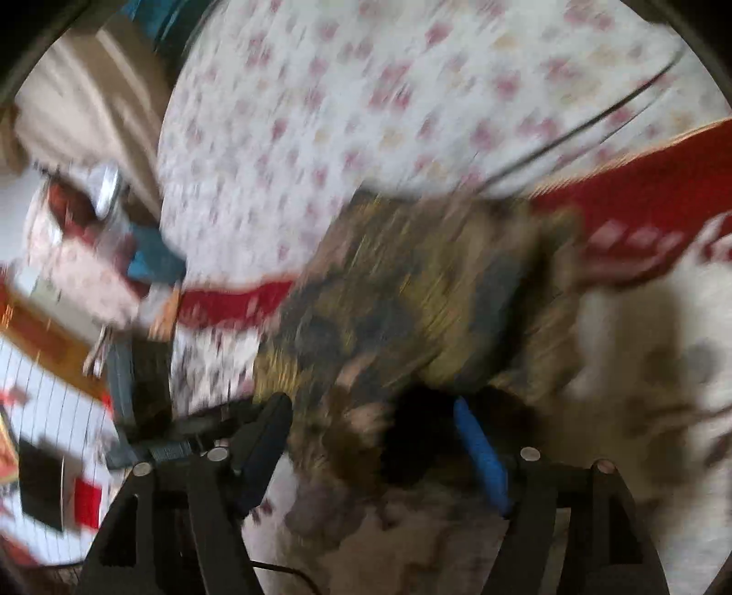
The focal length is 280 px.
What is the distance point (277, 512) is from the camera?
0.544 ft

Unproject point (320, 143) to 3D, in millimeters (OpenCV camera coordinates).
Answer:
(-61, -233, 307)

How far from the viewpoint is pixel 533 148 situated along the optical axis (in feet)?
0.614

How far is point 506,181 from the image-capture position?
0.735 feet

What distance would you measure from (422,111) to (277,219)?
0.942 ft

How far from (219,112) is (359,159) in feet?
1.045

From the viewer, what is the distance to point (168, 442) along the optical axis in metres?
0.135

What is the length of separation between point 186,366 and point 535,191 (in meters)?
0.716

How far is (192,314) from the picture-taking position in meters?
0.606

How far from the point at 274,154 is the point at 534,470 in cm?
45.9

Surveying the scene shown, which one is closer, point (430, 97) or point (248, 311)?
point (430, 97)

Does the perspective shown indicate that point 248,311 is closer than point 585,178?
No

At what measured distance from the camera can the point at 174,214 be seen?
66.3 cm

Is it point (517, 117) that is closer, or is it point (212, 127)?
point (517, 117)

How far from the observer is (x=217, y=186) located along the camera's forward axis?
1.615 feet

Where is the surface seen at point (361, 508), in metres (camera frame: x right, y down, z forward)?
(-0.004, 0.105, 0.137)

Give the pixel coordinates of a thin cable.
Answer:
(600,116)

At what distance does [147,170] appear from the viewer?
63.7cm
